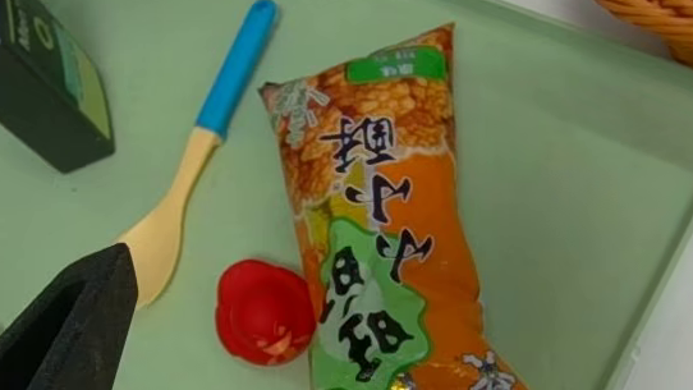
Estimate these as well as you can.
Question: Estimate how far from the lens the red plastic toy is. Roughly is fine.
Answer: 36 centimetres

